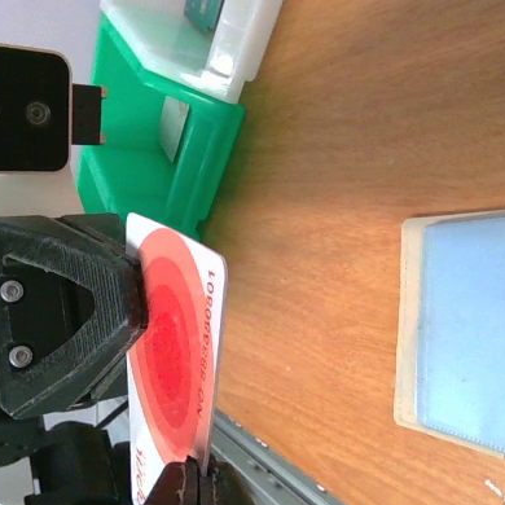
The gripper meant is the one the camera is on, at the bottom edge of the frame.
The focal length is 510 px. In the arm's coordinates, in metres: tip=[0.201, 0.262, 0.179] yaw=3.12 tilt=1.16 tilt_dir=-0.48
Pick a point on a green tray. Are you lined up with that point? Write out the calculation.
Green tray: at (128, 175)
Going straight down, the gripper lands: right of the picture
Offset right in the picture ≈ -0.359 m
Offset up in the picture ≈ 0.140 m
Picture right, in the arm's axes = (cos(yaw), sin(yaw)) = (cos(3.12), sin(3.12)) = (-1.000, 0.022)
Picture up, in the arm's axes = (-sin(yaw), cos(yaw)) = (-0.022, -1.000)
Move = offset right × picture right + offset up × picture up = -0.359 × (-1.000, 0.022) + 0.140 × (-0.022, -1.000) = (0.356, -0.148) m
New position = tip + move = (0.201, 0.262) + (0.356, -0.148) = (0.557, 0.114) m
Distance to move = √(0.356² + (-0.148)²) = 0.386 m
Lined up (within 0.02 m)? 0.386 ≥ 0.02, so no
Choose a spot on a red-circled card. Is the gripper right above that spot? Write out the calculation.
Red-circled card: at (175, 359)
Going straight down, the gripper lands: right of the picture
Offset right in the picture ≈ -0.011 m
Offset up in the picture ≈ 0.023 m
Picture right, in the arm's axes = (cos(yaw), sin(yaw)) = (cos(3.12), sin(3.12)) = (-1.000, 0.022)
Picture up, in the arm's axes = (-sin(yaw), cos(yaw)) = (-0.022, -1.000)
Move = offset right × picture right + offset up × picture up = -0.011 × (-1.000, 0.022) + 0.023 × (-0.022, -1.000) = (0.010, -0.023) m
New position = tip + move = (0.201, 0.262) + (0.010, -0.023) = (0.211, 0.239) m
Distance to move = √(0.010² + (-0.023)²) = 0.025 m
Lined up (within 0.02 m)? 0.025 ≥ 0.02, so no
